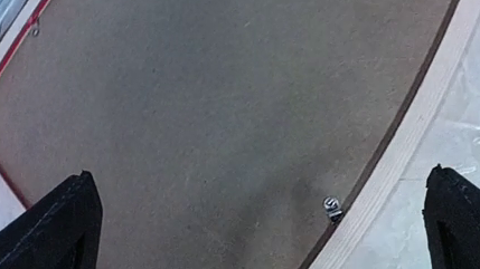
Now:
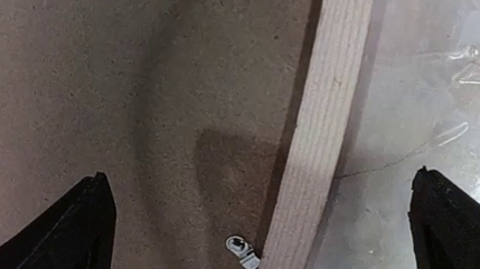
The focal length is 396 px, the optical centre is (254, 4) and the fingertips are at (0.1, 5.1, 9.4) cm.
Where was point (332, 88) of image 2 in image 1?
[418, 121]
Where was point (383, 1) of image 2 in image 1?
[449, 88]
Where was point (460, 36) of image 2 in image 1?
out of view
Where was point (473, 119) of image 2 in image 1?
out of view
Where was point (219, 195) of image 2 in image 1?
[331, 168]
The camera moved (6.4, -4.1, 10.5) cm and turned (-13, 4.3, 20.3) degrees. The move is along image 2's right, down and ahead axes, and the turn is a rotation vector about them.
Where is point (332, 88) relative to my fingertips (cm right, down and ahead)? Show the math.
Match in image 1: (418, 121)
Lens distortion: noticeable, but triangulation still works here
With the camera's turn undone = (418, 121) rotated by (13, -4.3, -20.3) degrees = (394, -27)
Parallax in y = -27 - 88 = -115 px
Pixels from centre = -27 - 4 = -31 px
Depth = (focal length * move down - pixels from centre * move ahead) / parallax = (396 * (-4.1) - (-31) * 10.5) / (-115) = (-1623.6 - (-325.5)) / (-115) = -1298.1 / (-115) = 11.3 cm
Right of the camera: about 2.3 cm
Down from the camera: about 2.5 cm
From the fingertips = (right, down, depth) - fingertips = (2.3, 2.5, 11.3) - (0.1, 5.1, 9.4) = (2.2, -2.6, 1.9) cm
Is that point where the fingertips would close? no
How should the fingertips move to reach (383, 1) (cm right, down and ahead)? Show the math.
Match in image 1: (449, 88)
Lens distortion: noticeable, but triangulation still works here
With the camera's turn undone = (449, 88) rotated by (13, -4.3, -20.3) degrees = (414, -67)
Parallax in y = -67 - 1 = -68 px
Pixels from centre = -67 - 4 = -71 px
Depth = (focal length * move down - pixels from centre * move ahead) / parallax = (396 * (-4.1) - (-71) * 10.5) / (-68) = (-1623.6 - (-745.5)) / (-68) = -878.1 / (-68) = 12.9 cm
Right of the camera = (x - centre x) * depth / focal length = (383 - 254) * 12.9 / 396 = 4.2 cm
Down from the camera = (y - centre y) * depth / focal length = (1 - 4) * 12.9 / 396 = -0.1 cm
From the fingertips = (right, down, depth) - fingertips = (4.2, -0.1, 12.9) - (0.1, 5.1, 9.4) = (4.1, -5.2, 3.5) cm
Is that point where the fingertips would close? no
